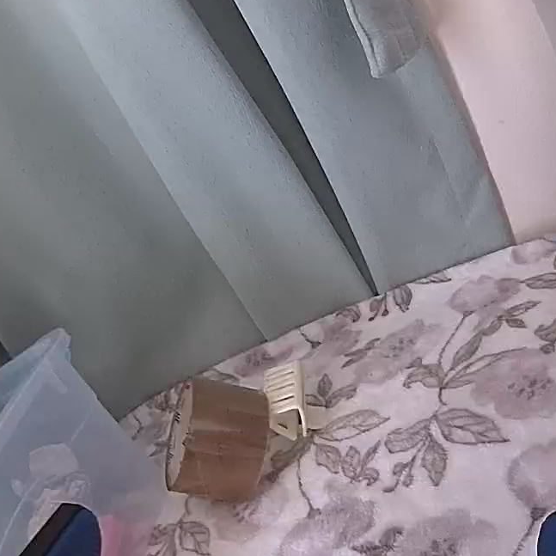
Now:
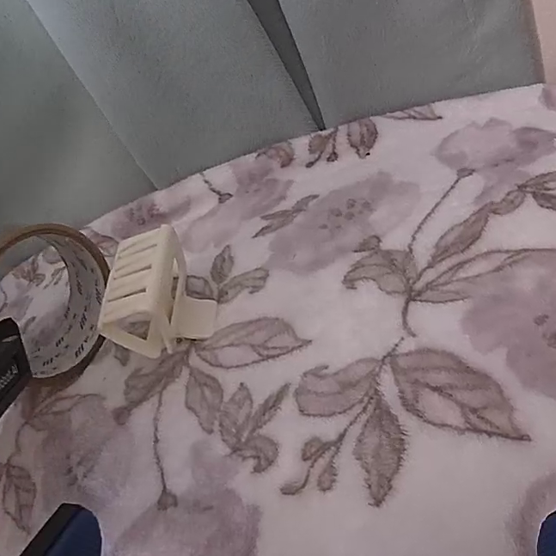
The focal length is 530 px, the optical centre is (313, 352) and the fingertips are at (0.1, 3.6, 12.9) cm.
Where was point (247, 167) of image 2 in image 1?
[329, 323]
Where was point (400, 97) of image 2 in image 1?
[425, 268]
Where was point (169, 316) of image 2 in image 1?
[302, 413]
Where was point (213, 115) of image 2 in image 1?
[306, 288]
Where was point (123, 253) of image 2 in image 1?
[270, 378]
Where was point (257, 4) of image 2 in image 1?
[332, 217]
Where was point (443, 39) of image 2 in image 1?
[448, 226]
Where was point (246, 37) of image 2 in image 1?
[325, 237]
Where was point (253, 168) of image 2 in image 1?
[334, 324]
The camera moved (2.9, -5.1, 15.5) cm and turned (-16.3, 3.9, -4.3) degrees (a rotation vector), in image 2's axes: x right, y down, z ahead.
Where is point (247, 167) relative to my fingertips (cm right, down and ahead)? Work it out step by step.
In image 1: (329, 323)
Lens distortion: too large to triangulate
Depth by eye: about 29.6 cm
Right of the camera: about -3.9 cm
Down from the camera: about -10.9 cm
Offset = (right, down, depth) - fingertips = (-3.9, -10.9, 29.6) - (0.1, 3.6, 12.9) = (-4.0, -14.5, 16.7) cm
Between the fingers? no
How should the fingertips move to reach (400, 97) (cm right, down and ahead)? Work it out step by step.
In image 1: (425, 268)
Lens distortion: too large to triangulate
Depth by eye: about 26.8 cm
Right of the camera: about 4.8 cm
Down from the camera: about -14.2 cm
Offset = (right, down, depth) - fingertips = (4.8, -14.2, 26.8) - (0.1, 3.6, 12.9) = (4.7, -17.8, 13.9) cm
Between the fingers? no
